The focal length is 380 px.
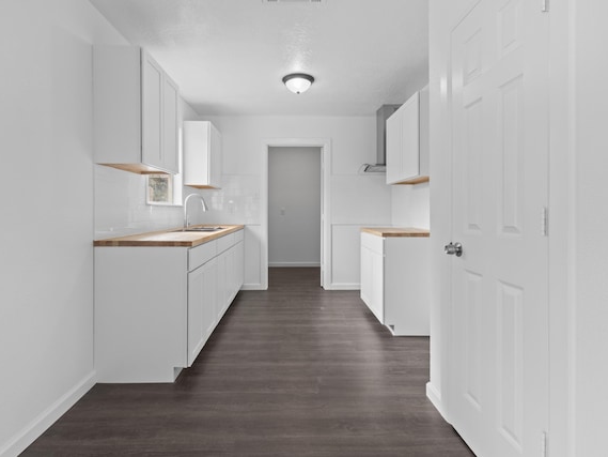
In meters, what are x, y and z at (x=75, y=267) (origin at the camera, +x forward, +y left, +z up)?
(2.20, 1.33, -0.22)

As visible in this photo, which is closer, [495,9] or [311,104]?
[495,9]

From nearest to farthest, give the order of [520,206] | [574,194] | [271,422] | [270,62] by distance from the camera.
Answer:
[574,194]
[520,206]
[271,422]
[270,62]

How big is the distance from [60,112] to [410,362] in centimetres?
273

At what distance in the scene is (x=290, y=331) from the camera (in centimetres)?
347

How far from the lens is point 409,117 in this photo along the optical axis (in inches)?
141

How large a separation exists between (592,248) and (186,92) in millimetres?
4170

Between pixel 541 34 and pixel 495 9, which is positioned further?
pixel 495 9

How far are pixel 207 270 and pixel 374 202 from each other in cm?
310

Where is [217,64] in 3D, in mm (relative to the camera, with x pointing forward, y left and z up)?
(3505, 800, 1505)

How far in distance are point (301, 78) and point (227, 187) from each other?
7.03ft

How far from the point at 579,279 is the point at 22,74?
7.77ft

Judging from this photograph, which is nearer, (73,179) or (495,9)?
(495,9)

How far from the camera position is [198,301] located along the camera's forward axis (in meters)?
2.70

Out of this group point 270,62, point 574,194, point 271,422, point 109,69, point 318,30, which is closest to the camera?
point 574,194

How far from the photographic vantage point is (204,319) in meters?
2.89

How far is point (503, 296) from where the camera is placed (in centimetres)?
151

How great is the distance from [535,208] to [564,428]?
0.69 meters

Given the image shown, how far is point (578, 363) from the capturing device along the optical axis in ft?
3.69

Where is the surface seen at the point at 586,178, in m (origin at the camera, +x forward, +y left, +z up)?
(1.10, -0.79, 0.14)

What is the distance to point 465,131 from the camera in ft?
5.91

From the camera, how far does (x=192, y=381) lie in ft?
7.99

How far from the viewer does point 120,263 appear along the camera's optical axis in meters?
2.42
